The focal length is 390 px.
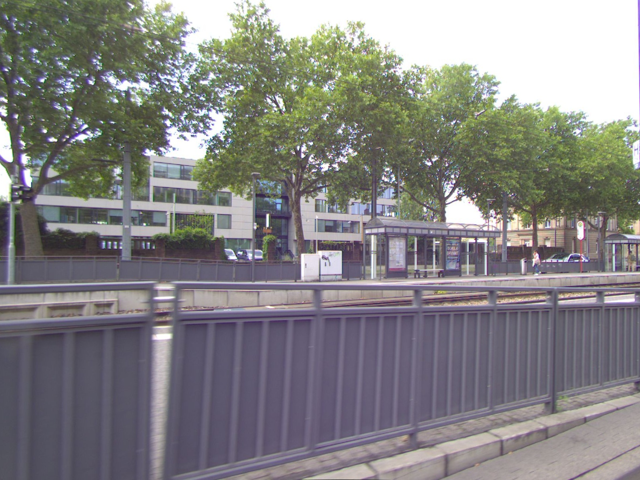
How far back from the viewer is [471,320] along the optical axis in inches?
279

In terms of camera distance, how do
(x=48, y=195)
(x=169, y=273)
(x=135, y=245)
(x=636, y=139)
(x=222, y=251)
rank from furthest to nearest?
1. (x=48, y=195)
2. (x=222, y=251)
3. (x=135, y=245)
4. (x=169, y=273)
5. (x=636, y=139)

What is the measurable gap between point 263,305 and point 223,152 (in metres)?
16.5

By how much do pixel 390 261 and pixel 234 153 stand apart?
14.2m

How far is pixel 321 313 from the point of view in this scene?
11.2 metres

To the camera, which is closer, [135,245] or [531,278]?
[531,278]

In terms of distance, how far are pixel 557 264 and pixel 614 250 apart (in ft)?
26.3

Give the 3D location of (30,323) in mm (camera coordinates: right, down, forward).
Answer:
(-6742, 1879, 9653)

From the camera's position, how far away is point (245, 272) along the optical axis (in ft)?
56.9

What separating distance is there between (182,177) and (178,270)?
54.5 metres

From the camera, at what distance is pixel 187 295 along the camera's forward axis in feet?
39.7

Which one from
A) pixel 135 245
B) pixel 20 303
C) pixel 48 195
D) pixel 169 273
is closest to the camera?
pixel 20 303

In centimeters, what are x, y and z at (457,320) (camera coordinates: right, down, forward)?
(248, 140, 697)

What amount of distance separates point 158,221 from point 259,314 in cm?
6480

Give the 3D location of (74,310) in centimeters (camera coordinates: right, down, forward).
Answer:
(-644, 179, 1079)

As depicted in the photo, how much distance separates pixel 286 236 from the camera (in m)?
78.0

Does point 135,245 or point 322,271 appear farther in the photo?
point 135,245

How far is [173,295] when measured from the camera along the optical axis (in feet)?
39.0

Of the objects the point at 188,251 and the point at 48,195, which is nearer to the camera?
the point at 188,251

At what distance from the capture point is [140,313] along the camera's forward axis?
35.2 feet

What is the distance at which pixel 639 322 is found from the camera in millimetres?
3711

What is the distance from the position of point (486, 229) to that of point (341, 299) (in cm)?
1264

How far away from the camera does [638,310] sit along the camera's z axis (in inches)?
145
